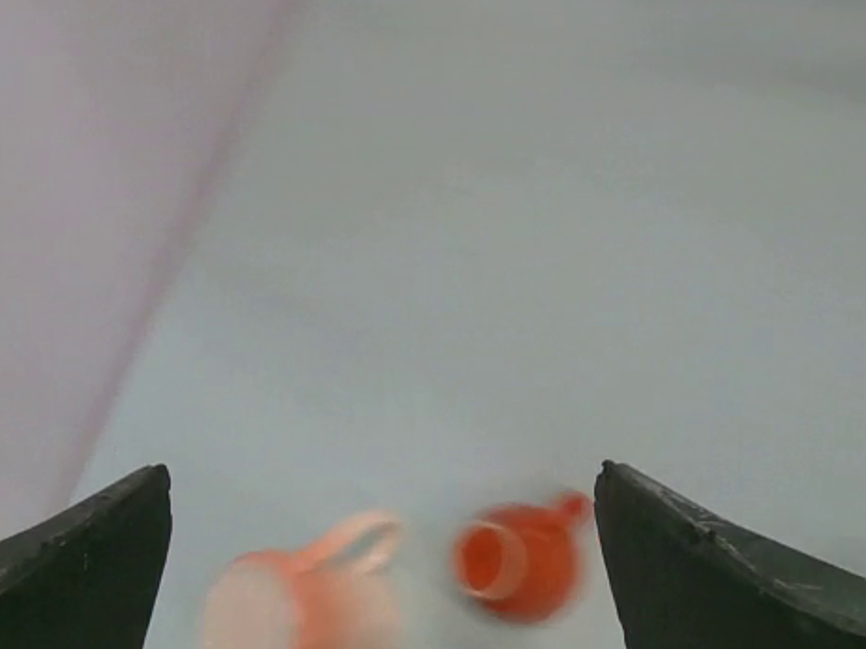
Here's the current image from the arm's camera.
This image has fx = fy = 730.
> In a mirror-image copy of the picture, is the orange textured mug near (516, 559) farther right than the handle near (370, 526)?
No.
> Looking from the camera, on which side of the handle would you find the orange textured mug, right or left?
Right.
